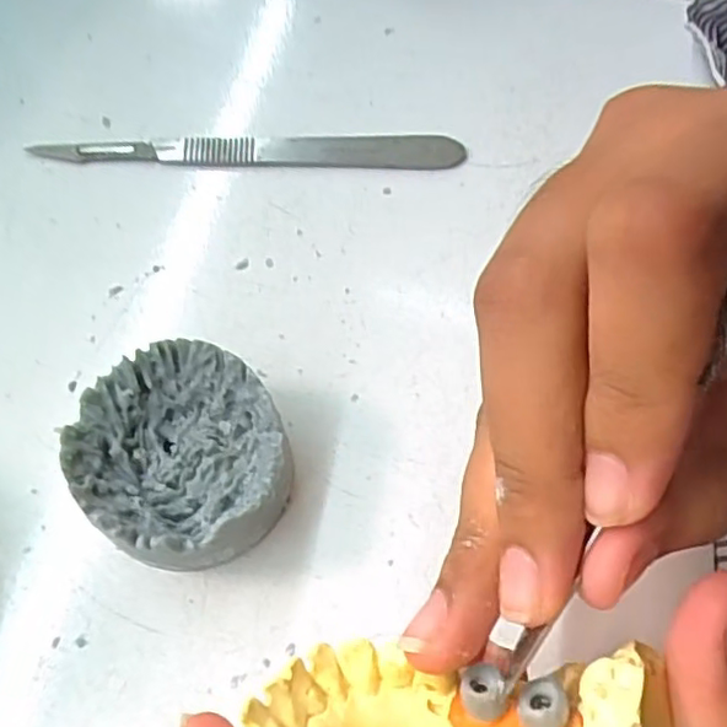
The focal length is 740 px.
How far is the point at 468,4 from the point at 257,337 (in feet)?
0.53

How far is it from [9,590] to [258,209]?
130mm

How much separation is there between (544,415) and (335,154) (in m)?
0.16

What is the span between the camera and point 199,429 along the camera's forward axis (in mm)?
192

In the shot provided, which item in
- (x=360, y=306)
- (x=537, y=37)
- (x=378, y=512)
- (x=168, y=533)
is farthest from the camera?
(x=537, y=37)

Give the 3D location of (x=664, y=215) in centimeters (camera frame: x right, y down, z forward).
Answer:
(3.6, -1.8, 8.9)

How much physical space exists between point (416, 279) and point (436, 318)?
0.01 metres

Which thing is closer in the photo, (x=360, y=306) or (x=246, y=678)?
(x=246, y=678)

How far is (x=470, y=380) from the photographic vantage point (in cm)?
21.2

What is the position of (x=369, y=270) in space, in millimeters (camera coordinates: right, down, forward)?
(2, -28, 227)

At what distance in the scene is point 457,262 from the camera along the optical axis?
0.23 m

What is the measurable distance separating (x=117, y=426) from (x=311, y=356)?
5.8 cm

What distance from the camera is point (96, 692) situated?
0.17 meters

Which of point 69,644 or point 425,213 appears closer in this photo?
point 69,644

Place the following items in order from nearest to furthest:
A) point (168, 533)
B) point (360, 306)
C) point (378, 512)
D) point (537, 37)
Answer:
point (168, 533) → point (378, 512) → point (360, 306) → point (537, 37)

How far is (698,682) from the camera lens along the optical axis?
11.0 centimetres

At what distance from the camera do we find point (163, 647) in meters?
0.18

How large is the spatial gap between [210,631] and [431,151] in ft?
0.53

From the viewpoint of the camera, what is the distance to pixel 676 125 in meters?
0.12

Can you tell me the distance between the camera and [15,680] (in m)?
0.17

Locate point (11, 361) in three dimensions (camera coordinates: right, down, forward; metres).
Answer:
(-0.099, -0.001, 0.210)

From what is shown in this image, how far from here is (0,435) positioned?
0.20m
